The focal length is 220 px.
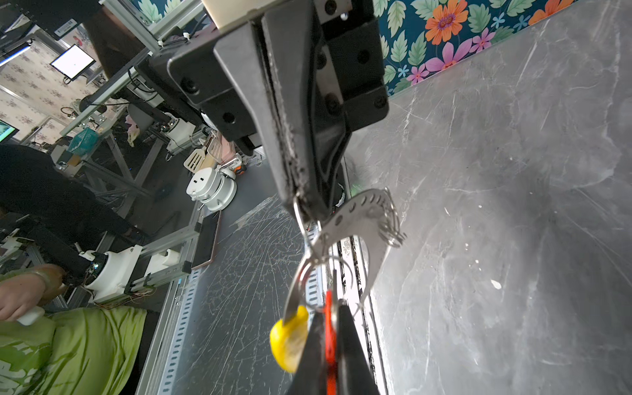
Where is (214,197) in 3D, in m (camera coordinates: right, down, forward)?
(-0.357, 0.019, 0.679)

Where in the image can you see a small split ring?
[303, 226]

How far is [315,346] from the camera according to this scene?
0.07 meters

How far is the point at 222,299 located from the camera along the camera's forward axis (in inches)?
20.88

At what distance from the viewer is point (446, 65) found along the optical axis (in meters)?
0.65

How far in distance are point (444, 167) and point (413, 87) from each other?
275 mm

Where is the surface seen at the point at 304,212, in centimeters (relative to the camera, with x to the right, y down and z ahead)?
(-0.8, 0.6, 7.0)

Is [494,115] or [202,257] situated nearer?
[494,115]

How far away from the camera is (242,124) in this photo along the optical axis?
5.18 inches

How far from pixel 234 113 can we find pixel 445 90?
0.57 meters

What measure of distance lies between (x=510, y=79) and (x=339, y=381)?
2.078 feet

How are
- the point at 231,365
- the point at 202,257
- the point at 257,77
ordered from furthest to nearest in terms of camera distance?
the point at 202,257
the point at 231,365
the point at 257,77

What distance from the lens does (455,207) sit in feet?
1.31

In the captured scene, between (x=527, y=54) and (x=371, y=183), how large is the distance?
437 mm

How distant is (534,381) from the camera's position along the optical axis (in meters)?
0.26

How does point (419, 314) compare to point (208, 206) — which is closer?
point (419, 314)

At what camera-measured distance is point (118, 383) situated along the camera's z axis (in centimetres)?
64.2

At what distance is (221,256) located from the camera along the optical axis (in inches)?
23.83
